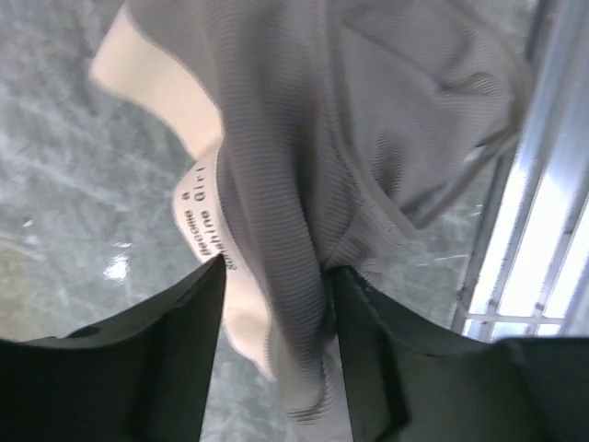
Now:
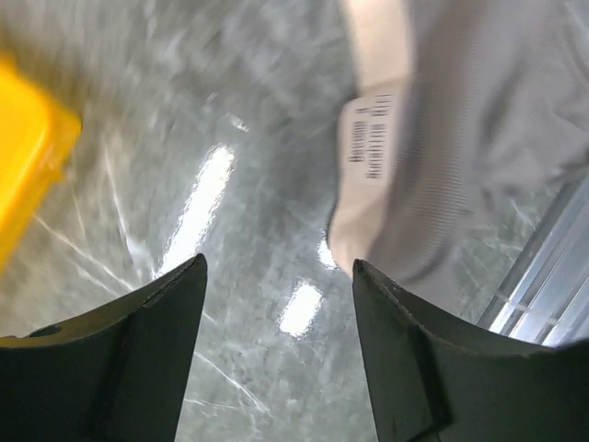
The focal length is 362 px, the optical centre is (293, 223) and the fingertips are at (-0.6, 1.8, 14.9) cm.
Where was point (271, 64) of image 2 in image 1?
[68, 164]
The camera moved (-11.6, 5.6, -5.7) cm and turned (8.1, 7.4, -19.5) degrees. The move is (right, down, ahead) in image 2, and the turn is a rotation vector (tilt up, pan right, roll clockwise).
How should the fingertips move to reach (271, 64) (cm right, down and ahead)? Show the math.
Same point in image 1: (68, 164)
Lens distortion: small
With the camera's turn undone = (68, 164) rotated by (-8.1, -7.4, 19.5) degrees = (33, 128)
Shift in x = 33 - 271 = -238 px
Pixels from centre = 33 - 293 = -260 px
Depth = (focal length × move right - pixels from centre × move ahead) / shift = (362 × (-11.6) - (-260) × (-5.7)) / (-238) = (-4199.2 - 1482) / (-238) = -5681.2 / (-238) = 23.9 cm
Right of the camera = (x - centre x) × depth / focal length = (271 - 293) × 23.9 / 362 = -1.5 cm
Down from the camera = (y - centre y) × depth / focal length = (64 - 223) × 23.9 / 362 = -10.5 cm
Offset = (right, down, depth) - fingertips = (-1.5, -10.5, 23.9) - (-0.6, 1.8, 14.9) = (-0.9, -12.3, 9.0) cm
Between the fingers? no
